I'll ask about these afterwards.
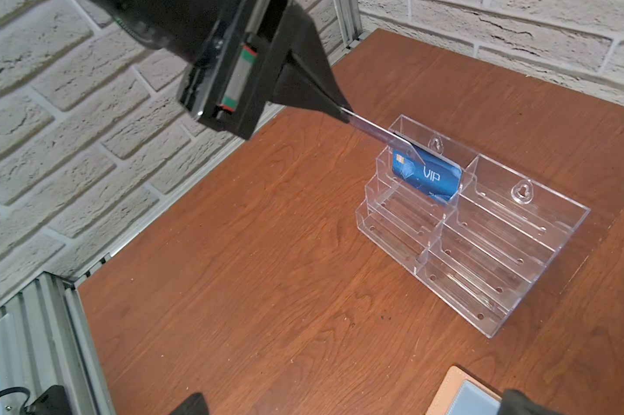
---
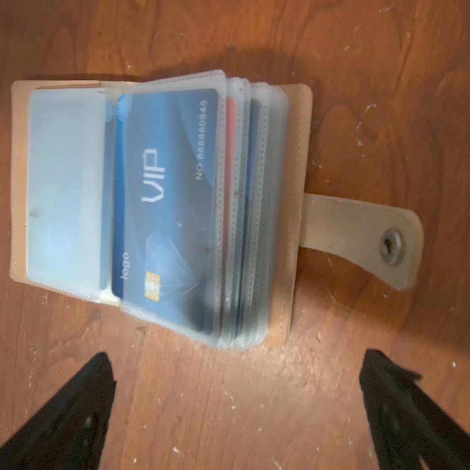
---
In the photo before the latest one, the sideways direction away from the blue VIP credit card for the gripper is left.
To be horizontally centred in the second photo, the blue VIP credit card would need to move right.
